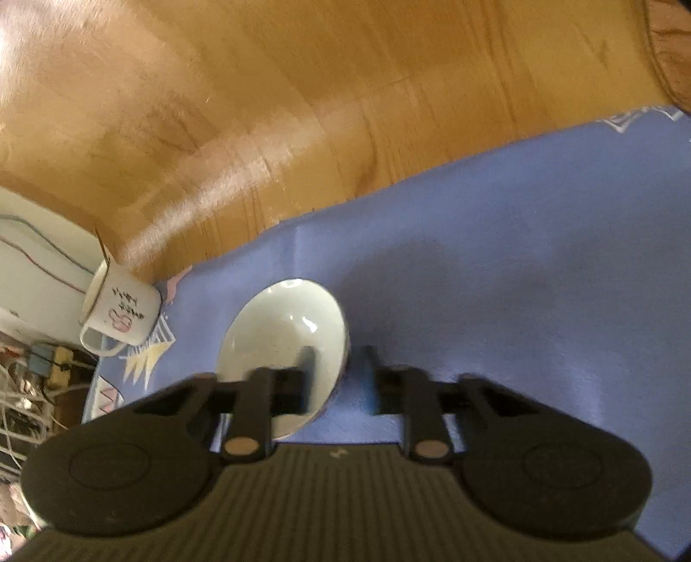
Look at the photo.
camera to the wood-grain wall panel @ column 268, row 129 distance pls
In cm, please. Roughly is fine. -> 27 cm
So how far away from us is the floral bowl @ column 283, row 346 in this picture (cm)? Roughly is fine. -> 18 cm
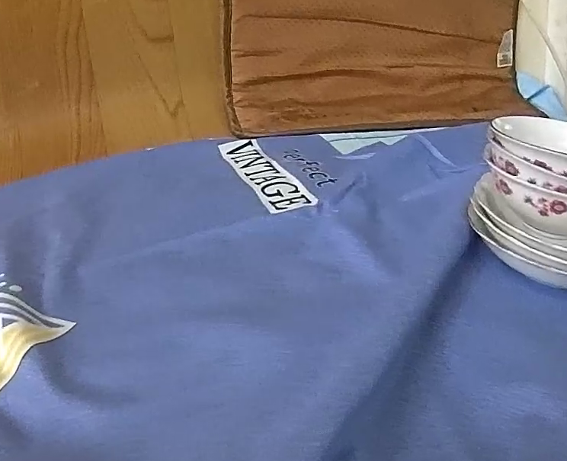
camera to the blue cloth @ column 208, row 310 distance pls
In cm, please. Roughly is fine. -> 29 cm
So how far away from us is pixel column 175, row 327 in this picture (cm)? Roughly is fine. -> 28 cm
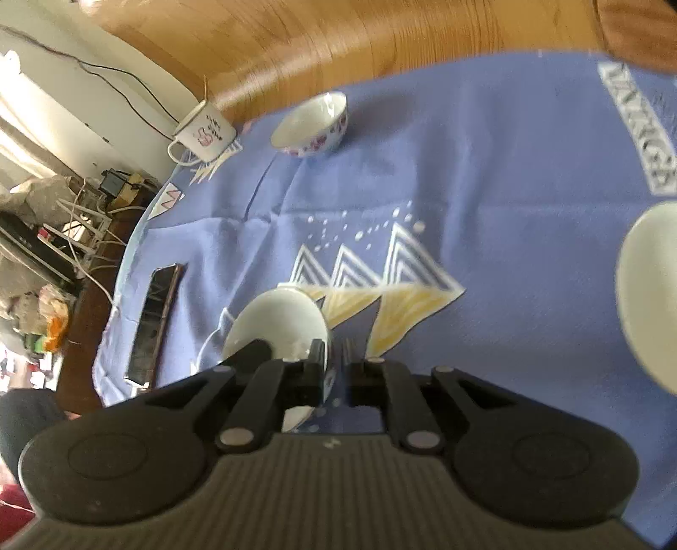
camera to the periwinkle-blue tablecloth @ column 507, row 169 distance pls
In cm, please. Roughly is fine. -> 19 cm
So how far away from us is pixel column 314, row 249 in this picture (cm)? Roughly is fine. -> 25 cm
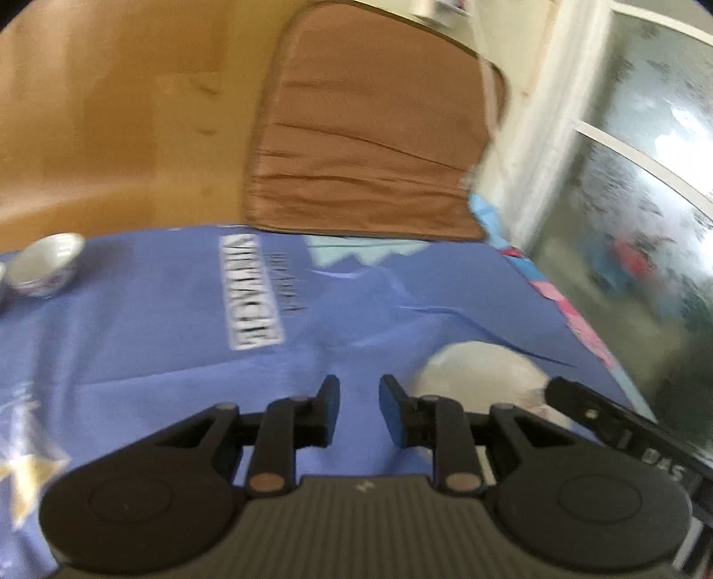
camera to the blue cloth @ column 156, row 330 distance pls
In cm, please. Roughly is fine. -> 23 cm
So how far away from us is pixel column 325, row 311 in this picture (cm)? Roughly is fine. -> 28 cm
